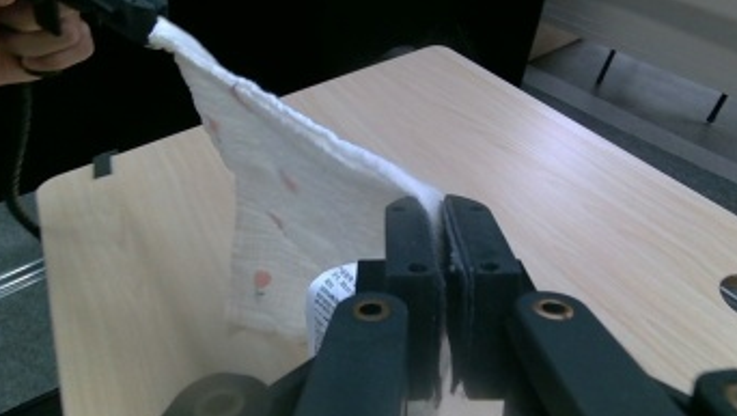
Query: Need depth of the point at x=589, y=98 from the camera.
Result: Relative to the camera, the point at x=589, y=98 sits at a depth of 177.3 centimeters.
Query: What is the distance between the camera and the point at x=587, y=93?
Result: Along the camera's viewing axis, the point at x=587, y=93 is 179.0 centimeters out.
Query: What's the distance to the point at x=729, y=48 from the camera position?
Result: In this image, the depth of the point at x=729, y=48 is roughly 127.7 centimeters.
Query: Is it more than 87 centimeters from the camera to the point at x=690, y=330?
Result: No
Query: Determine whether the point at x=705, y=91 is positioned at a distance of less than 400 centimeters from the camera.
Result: Yes
